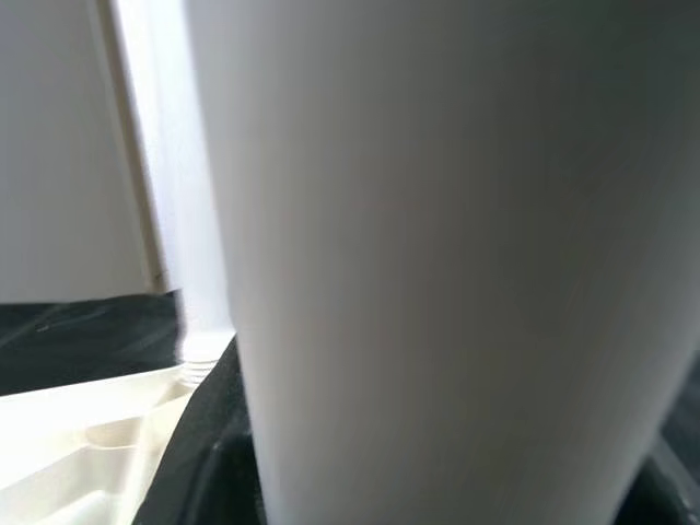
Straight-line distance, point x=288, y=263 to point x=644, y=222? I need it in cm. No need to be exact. Taking depth into account, point x=288, y=263 and point x=644, y=222 are 4 cm apart.
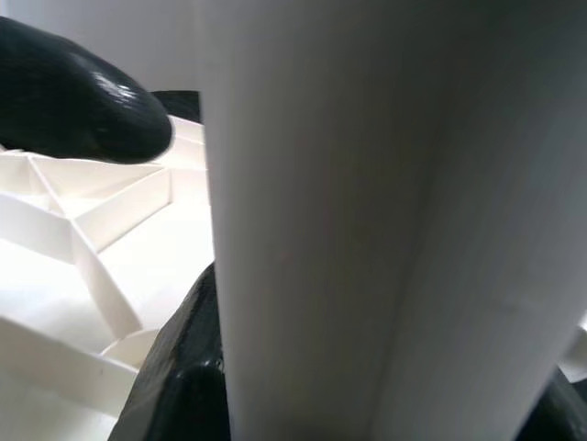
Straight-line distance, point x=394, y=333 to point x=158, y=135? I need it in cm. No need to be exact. Taking depth into account, point x=394, y=333 and point x=158, y=135 are 7 cm apart.
